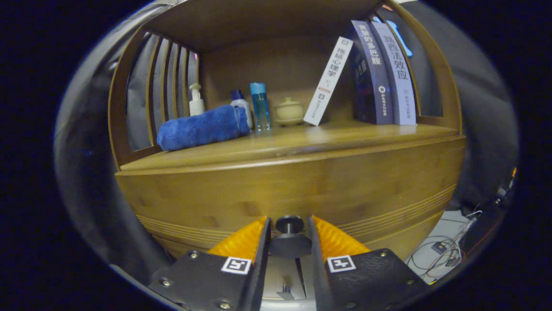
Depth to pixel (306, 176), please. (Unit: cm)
13.0 centimeters

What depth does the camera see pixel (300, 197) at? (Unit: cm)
13.5 centimeters

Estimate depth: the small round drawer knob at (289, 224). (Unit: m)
0.128 meters

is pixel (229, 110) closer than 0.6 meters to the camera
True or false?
true

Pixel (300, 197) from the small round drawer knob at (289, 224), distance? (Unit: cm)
3.0 centimeters

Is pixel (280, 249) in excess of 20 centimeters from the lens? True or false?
false

